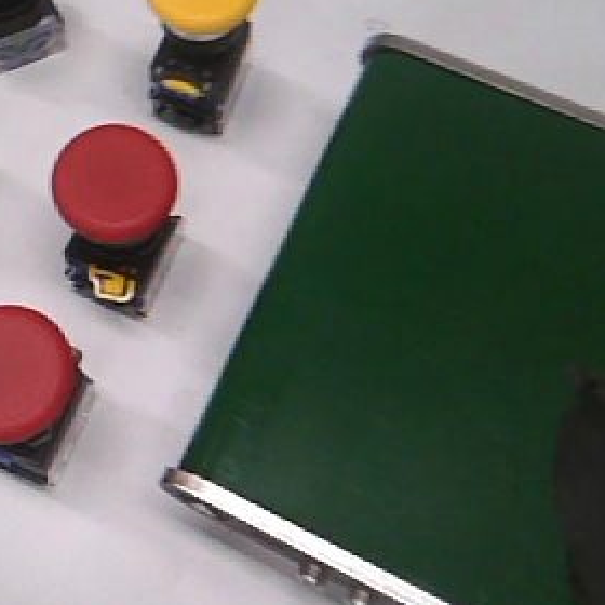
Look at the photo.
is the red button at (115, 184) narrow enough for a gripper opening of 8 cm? Yes.
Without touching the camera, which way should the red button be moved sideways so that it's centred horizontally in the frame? Right.
